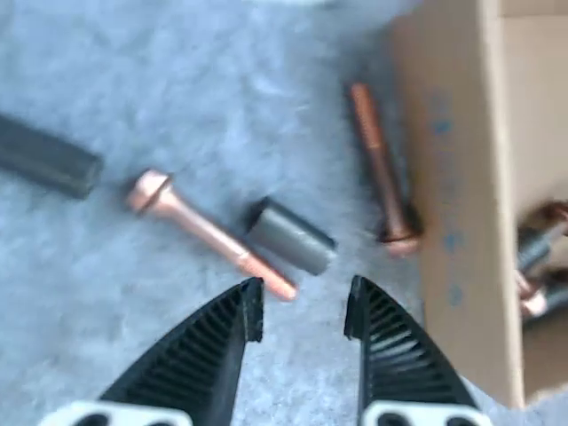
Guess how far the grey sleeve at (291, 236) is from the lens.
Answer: 0.148 metres
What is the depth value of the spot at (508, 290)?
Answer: 0.136 metres
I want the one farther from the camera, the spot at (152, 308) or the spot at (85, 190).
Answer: The spot at (152, 308)
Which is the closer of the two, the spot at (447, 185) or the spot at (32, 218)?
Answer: The spot at (32, 218)
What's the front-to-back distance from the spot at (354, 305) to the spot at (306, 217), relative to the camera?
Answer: 0.049 metres
